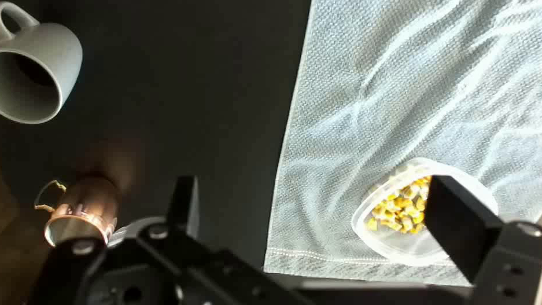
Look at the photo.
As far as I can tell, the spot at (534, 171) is 0.642 m from the camera.
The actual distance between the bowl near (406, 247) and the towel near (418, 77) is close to 0.312 m.
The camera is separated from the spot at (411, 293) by 0.097 m.
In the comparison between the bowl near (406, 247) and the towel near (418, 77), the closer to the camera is the towel.
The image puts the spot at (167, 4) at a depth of 0.482 m.
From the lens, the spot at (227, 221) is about 0.695 m away.
